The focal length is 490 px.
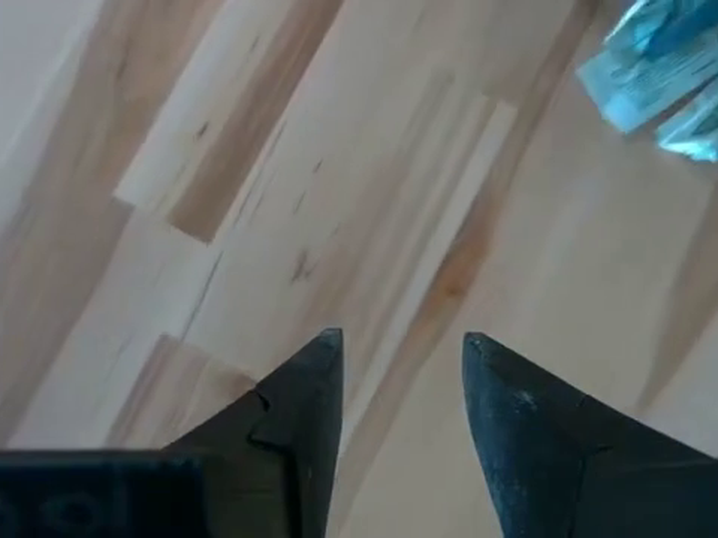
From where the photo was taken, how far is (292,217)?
0.202 meters

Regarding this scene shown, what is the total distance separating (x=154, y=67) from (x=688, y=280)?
247 mm

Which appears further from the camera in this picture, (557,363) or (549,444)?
(557,363)

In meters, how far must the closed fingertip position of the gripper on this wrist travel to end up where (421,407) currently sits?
0.099

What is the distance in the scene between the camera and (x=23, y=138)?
0.197 meters

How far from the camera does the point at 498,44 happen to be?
8.28 inches

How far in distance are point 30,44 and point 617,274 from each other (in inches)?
10.41

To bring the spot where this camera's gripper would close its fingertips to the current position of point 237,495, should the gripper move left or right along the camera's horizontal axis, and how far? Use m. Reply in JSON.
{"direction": "left", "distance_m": 0.022}

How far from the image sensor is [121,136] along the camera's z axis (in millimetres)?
199

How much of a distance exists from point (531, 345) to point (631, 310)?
0.048 m

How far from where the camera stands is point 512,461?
78 millimetres

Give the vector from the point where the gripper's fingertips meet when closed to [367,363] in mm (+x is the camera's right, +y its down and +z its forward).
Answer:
(-8, 19, 90)

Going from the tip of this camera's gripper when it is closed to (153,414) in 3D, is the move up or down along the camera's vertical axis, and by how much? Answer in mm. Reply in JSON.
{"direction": "down", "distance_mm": 38}

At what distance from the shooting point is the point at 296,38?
0.206 meters

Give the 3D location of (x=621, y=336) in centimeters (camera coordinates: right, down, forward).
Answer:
(11.4, 3.0, 20.7)

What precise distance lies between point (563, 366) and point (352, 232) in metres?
0.107

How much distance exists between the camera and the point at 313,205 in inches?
7.96

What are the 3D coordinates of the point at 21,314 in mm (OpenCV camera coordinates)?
(-134, 18, 193)

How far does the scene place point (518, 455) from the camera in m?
0.076

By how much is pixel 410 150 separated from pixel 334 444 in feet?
0.474

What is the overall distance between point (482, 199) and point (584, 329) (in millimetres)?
71

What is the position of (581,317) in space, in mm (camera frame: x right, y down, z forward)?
(96, 21, 206)

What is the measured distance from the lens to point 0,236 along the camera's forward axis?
19.4 centimetres
